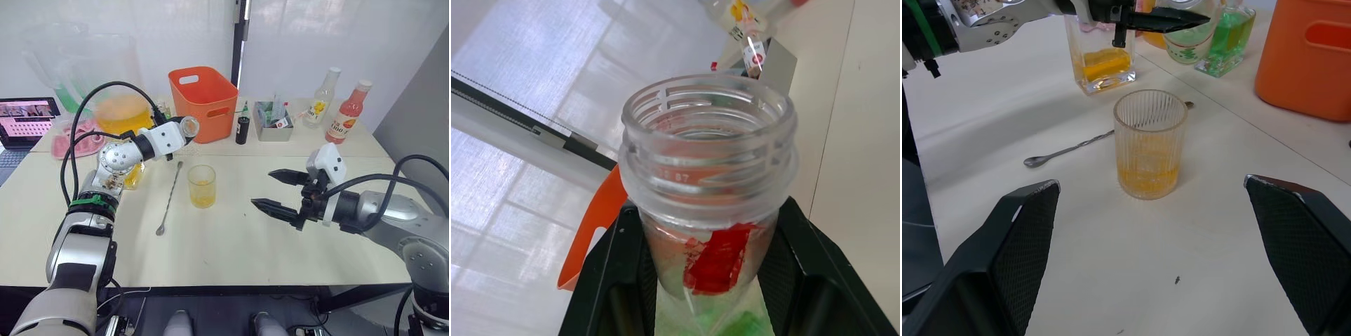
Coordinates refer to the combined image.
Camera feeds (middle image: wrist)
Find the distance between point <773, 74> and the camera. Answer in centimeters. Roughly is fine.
37
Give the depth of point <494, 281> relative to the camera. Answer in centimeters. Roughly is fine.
57
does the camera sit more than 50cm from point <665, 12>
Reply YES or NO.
YES
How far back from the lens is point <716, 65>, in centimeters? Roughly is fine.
47
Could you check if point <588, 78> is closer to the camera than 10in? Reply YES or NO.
NO
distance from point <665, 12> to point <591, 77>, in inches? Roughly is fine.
13
